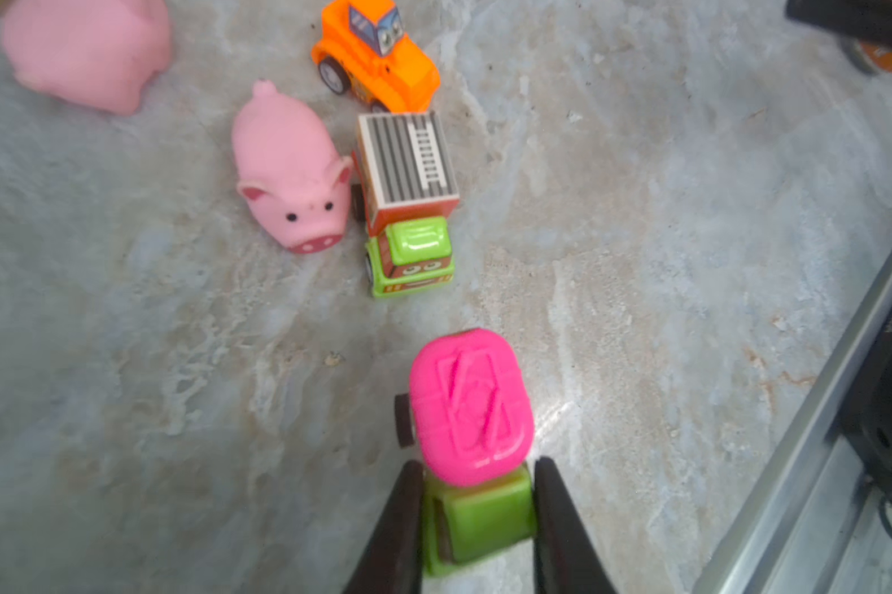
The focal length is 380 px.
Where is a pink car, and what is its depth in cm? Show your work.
Pixel: (467, 388)
Edge pixels: (414, 422), (527, 394)
Size in pixels = sqrt((527 - 414)^2 + (422 - 394)^2) = 116 px
Real size ≈ 2.4 cm
Distance from the camera = focal length * real size / size in pixels = 380 * 2.4 / 116 = 7.9 cm
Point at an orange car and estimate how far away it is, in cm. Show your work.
Pixel: (365, 54)
Edge pixels: (329, 88), (407, 37)
Size in pixels = sqrt((407 - 329)^2 + (88 - 37)^2) = 93 px
Real size ≈ 3.6 cm
Distance from the camera = focal length * real size / size in pixels = 380 * 3.6 / 93 = 14.7 cm
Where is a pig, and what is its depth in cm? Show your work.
Pixel: (293, 169)
Edge pixels: (247, 201), (329, 136)
Size in pixels = sqrt((329 - 247)^2 + (201 - 136)^2) = 105 px
Real size ≈ 3.2 cm
Distance from the camera = focal length * real size / size in pixels = 380 * 3.2 / 105 = 11.6 cm
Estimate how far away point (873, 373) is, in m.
0.212
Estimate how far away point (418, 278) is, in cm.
13.0
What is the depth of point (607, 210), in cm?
18.6
